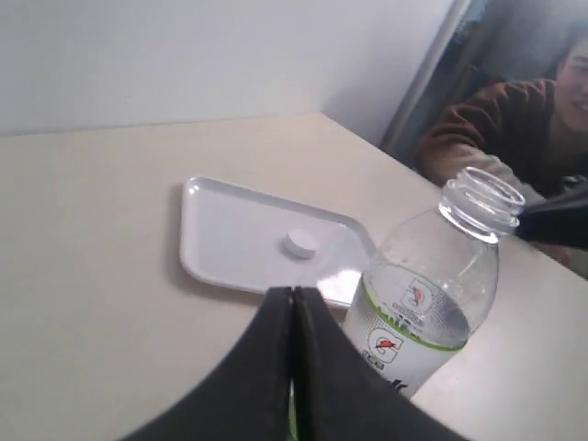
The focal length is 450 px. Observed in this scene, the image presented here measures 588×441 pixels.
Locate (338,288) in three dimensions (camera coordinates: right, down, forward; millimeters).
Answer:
(51, 98, 498)

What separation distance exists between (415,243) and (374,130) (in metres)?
1.154

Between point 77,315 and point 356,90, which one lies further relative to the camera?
point 356,90

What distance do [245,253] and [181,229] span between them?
0.239 feet

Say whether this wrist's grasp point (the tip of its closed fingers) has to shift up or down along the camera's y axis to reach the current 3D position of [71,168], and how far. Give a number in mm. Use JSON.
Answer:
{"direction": "up", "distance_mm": 66}

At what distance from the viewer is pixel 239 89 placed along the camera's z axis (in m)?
0.758

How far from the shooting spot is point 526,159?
1.052 metres

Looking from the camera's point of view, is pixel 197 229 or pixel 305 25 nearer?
pixel 197 229

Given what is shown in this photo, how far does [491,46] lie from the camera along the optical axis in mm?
2017

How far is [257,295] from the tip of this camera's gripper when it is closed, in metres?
0.325

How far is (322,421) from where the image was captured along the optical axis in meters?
0.062

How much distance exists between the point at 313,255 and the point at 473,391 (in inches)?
8.35

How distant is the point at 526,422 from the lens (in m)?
0.439

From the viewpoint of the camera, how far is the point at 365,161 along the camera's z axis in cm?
88.5

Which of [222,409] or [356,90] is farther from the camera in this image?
[356,90]

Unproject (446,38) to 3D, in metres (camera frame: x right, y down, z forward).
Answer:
(0.451, -0.473, 1.331)

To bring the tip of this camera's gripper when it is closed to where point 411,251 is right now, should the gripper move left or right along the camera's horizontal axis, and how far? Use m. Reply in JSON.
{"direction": "right", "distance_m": 0.065}

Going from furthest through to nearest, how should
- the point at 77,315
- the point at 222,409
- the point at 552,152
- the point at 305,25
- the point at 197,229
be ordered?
the point at 552,152, the point at 305,25, the point at 197,229, the point at 77,315, the point at 222,409

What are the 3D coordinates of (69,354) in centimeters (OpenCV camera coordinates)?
(-15.2, 10.5, 31.2)

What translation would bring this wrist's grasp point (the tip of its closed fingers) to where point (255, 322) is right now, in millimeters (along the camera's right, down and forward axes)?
(-9, -6, -25)

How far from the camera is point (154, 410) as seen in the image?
0.995 feet

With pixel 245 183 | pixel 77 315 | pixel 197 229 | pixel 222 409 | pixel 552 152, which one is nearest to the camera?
pixel 222 409

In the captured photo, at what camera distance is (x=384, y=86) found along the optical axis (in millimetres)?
1237

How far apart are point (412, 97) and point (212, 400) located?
1449 millimetres

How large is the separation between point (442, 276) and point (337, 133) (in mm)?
742

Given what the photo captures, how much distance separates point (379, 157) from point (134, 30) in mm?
554

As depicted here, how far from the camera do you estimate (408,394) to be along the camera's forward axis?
0.864 feet
